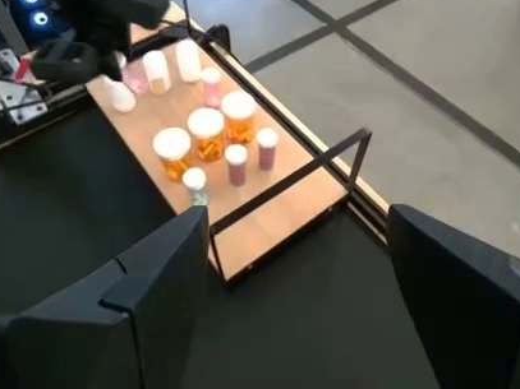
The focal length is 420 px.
- The white cap at pixel (173, 139) sits on which side of the fingers, left or right?
a. right b. left
- b. left
- How deep is the white cap at pixel (173, 139) relative to the fingertips, in the gripper's pointing direction?
a. 21 cm b. 40 cm
- b. 40 cm
